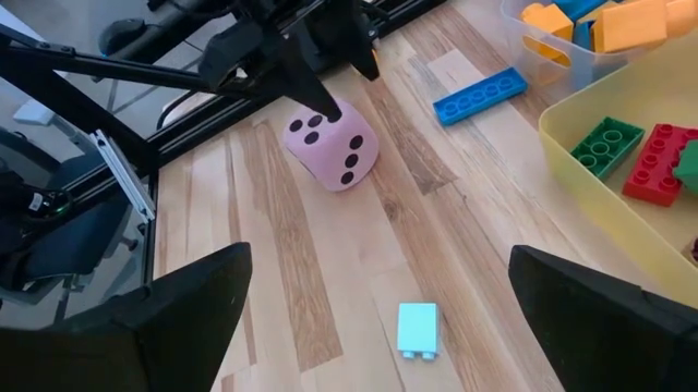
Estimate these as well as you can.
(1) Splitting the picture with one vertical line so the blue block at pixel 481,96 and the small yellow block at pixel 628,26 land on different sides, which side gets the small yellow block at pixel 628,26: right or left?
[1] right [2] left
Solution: [1]
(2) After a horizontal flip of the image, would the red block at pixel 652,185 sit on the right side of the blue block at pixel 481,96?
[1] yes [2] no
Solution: [2]
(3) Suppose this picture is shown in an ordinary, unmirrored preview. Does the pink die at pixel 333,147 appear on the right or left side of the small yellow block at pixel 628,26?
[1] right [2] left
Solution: [2]
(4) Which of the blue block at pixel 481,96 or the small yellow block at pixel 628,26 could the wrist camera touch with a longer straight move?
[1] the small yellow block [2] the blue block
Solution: [2]
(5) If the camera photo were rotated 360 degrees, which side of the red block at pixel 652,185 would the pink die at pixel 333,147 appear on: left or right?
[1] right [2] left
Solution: [2]
